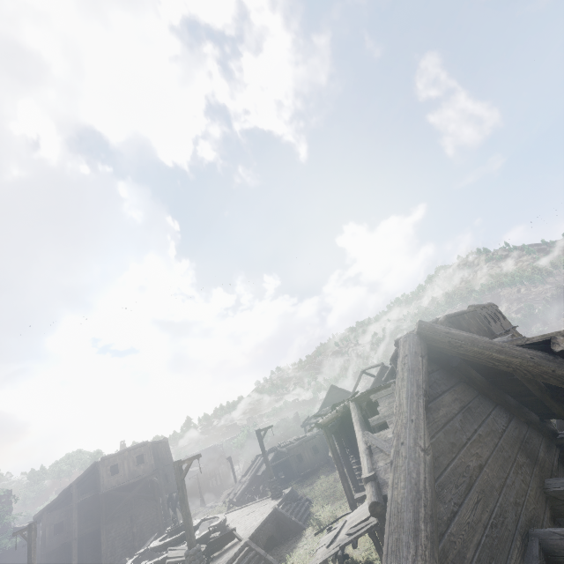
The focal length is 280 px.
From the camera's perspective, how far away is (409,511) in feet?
8.83

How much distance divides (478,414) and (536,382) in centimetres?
123

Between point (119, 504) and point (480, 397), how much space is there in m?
37.0

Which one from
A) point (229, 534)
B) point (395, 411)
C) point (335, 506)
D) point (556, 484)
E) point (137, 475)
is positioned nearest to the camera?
point (395, 411)

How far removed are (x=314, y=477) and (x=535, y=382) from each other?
30757 mm

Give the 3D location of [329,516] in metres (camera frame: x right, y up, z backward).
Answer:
(2.86, -14.26, -17.12)

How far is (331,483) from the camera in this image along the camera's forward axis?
2483 cm

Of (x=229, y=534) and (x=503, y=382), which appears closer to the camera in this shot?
(x=503, y=382)

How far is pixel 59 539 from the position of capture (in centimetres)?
2734

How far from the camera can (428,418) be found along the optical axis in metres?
4.09

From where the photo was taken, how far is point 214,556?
14469mm

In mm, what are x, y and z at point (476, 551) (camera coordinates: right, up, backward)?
(2172, -3010, -3152)

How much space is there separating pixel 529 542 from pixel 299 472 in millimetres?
32419

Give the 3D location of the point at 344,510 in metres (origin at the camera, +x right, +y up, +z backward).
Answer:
(3.86, -14.22, -17.53)

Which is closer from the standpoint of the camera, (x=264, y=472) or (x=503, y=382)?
(x=503, y=382)

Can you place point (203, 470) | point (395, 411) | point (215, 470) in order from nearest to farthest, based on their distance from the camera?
point (395, 411), point (203, 470), point (215, 470)

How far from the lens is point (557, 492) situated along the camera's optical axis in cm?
473

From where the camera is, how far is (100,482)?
27.5m

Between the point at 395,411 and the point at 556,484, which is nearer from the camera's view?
the point at 395,411

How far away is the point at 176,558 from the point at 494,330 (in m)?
27.0

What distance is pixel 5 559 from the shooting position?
2995 cm

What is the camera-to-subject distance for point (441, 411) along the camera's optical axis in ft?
14.4

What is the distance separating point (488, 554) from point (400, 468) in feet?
5.05
